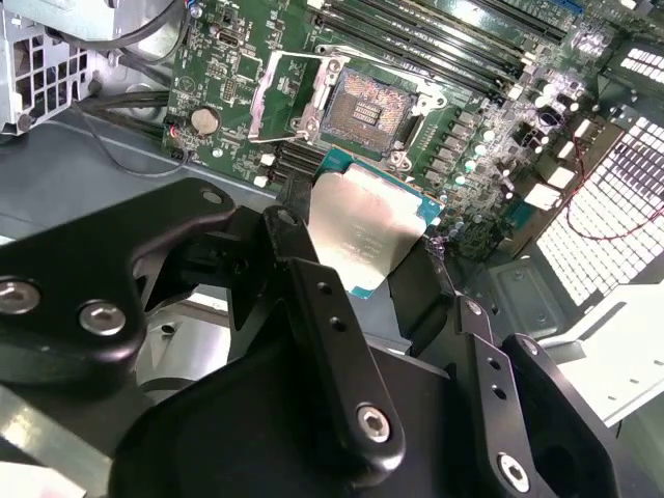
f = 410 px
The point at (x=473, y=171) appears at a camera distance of 33.6 cm.
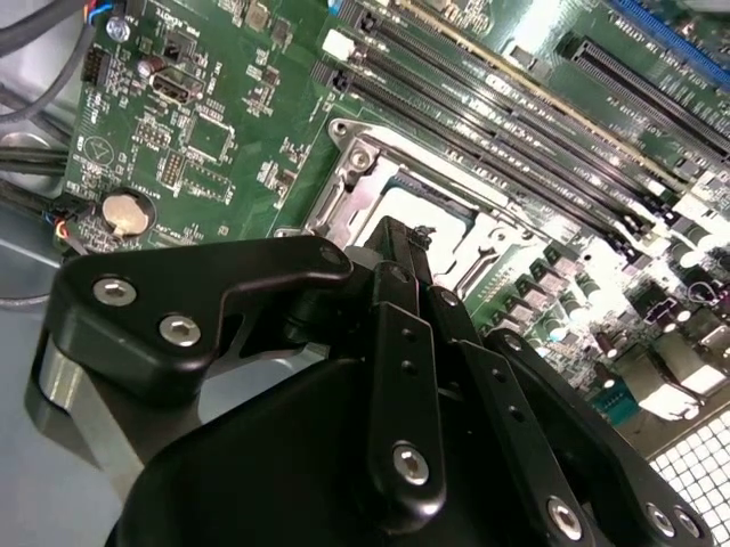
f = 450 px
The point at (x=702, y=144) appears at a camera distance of 16.7 cm.
